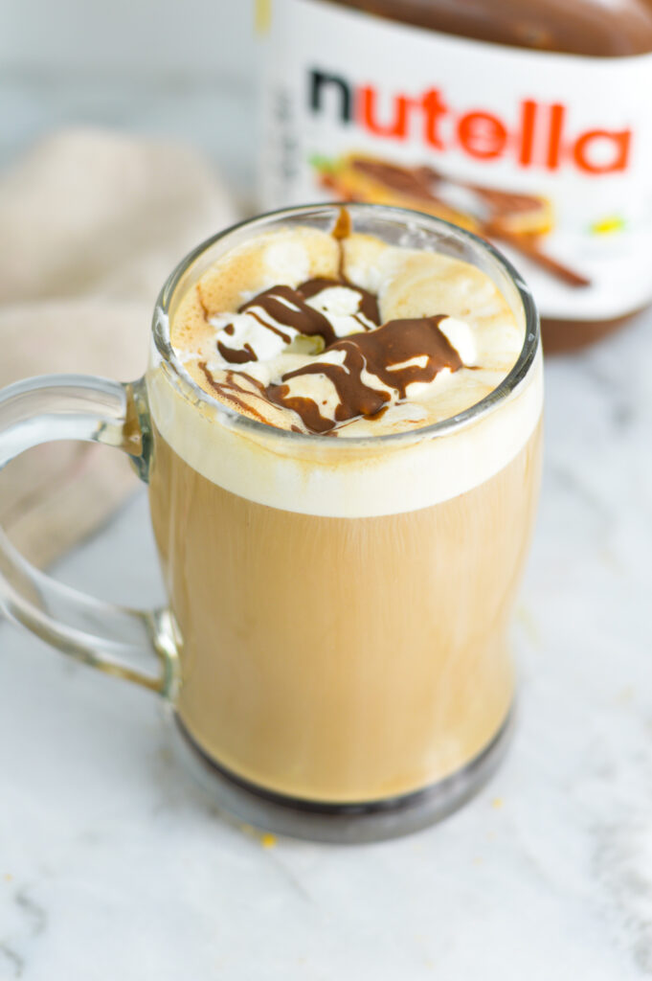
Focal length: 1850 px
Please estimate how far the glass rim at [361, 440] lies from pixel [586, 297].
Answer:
20.9 cm.
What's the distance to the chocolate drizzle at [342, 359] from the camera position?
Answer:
38.0 cm.
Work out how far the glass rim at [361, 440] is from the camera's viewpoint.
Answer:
36.2 cm.
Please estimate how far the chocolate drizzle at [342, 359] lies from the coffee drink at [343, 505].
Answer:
3.1 cm.
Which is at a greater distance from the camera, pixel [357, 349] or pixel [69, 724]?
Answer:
Pixel [69, 724].
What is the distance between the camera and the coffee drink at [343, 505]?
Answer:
37.4 cm.
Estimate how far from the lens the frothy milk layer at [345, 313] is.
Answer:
39.9 cm.
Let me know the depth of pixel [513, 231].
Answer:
54.4 cm.
